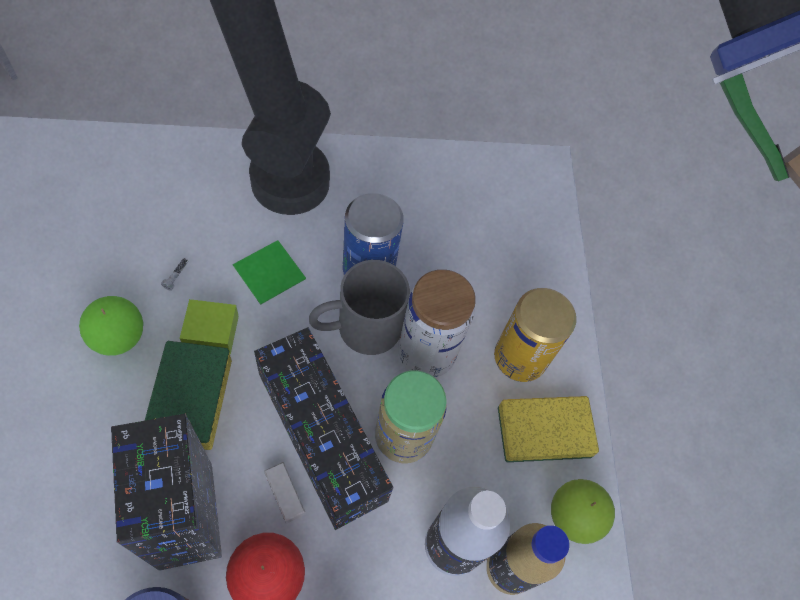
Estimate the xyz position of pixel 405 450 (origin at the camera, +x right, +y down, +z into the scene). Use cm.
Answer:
(0.6, 15.7, 77.3)

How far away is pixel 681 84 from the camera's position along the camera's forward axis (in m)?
2.017

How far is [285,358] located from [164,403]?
0.140 metres

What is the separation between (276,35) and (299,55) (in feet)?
4.111

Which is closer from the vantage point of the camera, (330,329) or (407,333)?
(407,333)

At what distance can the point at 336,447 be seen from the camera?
75.3 cm

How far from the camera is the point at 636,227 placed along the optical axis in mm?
1785

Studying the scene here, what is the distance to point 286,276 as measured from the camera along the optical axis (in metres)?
0.914

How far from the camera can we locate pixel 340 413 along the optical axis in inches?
30.30

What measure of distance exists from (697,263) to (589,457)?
42.06 inches

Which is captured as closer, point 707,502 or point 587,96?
point 707,502

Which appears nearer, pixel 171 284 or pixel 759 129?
pixel 759 129

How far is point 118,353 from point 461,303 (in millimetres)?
387

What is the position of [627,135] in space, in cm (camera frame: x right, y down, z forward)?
(58.9, -42.6, 191.6)

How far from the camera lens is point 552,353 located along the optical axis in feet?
2.650

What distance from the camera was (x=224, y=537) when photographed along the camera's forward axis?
0.771m

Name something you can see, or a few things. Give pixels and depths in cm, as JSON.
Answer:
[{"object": "bottle", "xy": [528, 558], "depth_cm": 65.9}, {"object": "can", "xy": [534, 334], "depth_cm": 77.6}]

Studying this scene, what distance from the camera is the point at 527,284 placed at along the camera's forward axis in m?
0.944
